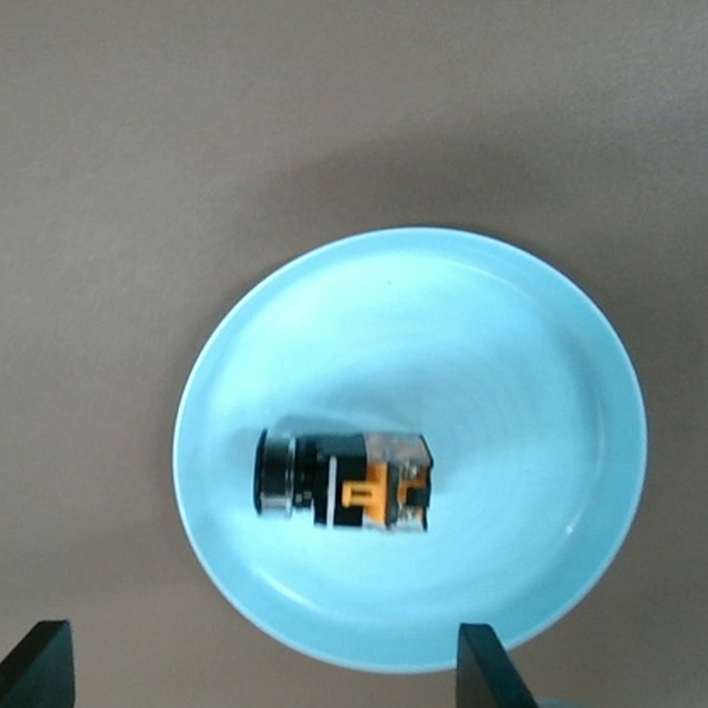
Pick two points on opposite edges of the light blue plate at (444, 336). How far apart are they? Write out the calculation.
Real span ≈ 18.4 cm
Opposite edges: (186, 525), (633, 372)
Span in pixels = √((633 - 186)² + (525 - 372)²) = 472 px
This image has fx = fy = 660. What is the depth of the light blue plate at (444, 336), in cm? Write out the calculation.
Depth = focal length × real span / span in pixels = 660 × 18.4 / 472 = 25.7 cm
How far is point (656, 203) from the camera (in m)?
0.246
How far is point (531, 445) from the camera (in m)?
0.267
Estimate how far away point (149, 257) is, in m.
0.255
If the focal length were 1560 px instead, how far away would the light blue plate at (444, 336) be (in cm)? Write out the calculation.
Depth = focal length × real span / span in pixels = 1560 × 18.4 / 472 = 60.8 cm
